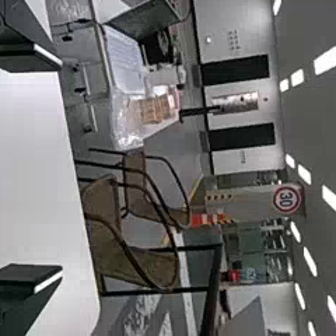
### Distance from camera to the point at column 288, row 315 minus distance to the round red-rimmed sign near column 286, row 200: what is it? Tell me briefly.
Something like 5.72 m.

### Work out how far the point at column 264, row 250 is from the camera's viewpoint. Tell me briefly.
Around 10.97 m.

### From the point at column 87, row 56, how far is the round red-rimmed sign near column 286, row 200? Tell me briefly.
About 3.57 m apart.

